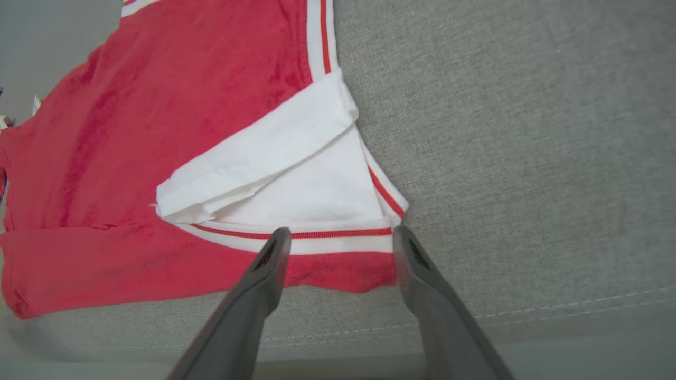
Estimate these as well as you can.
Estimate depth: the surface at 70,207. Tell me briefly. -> Depth: 21.3 cm.
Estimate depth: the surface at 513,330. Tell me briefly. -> Depth: 12.0 cm.
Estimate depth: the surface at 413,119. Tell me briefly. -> Depth: 13.0 cm.
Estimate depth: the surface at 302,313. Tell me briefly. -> Depth: 15.5 cm.
